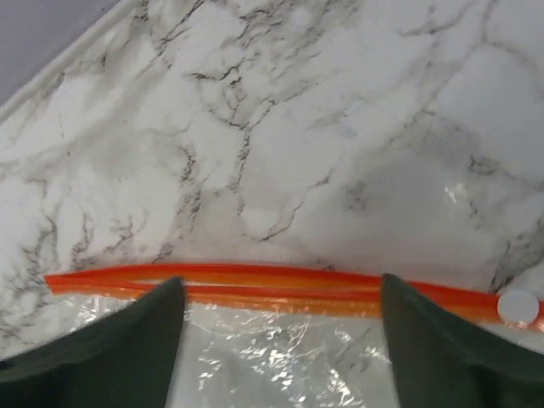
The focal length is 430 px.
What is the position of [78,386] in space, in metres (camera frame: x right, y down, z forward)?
(-0.036, 0.034, 0.079)

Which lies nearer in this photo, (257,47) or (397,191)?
(397,191)

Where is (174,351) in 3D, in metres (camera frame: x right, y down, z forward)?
(-0.031, 0.047, 0.135)

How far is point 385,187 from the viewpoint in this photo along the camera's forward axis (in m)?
0.211

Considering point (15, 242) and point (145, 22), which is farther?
point (15, 242)

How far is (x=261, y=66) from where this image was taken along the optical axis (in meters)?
0.232

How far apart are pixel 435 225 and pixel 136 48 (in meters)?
0.193

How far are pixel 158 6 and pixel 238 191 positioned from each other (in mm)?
115

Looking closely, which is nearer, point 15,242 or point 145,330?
point 145,330

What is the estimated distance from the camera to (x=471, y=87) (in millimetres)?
199

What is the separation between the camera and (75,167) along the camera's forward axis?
0.269 meters

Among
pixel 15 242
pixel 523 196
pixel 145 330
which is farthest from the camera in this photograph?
pixel 15 242

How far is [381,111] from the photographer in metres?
0.212

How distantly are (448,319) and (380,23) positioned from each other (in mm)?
163

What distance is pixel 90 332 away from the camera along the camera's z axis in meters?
0.097

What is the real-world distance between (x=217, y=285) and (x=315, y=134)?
93mm

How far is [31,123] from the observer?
0.279 meters

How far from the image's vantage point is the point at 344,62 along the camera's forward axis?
0.218 meters

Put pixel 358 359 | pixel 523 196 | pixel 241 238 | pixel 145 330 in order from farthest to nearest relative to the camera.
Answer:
pixel 241 238
pixel 358 359
pixel 523 196
pixel 145 330

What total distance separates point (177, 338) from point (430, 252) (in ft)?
0.420

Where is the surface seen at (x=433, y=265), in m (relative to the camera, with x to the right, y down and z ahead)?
(0.079, 0.030, 0.204)

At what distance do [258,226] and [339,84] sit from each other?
0.085 meters

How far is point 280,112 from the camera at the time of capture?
228 millimetres
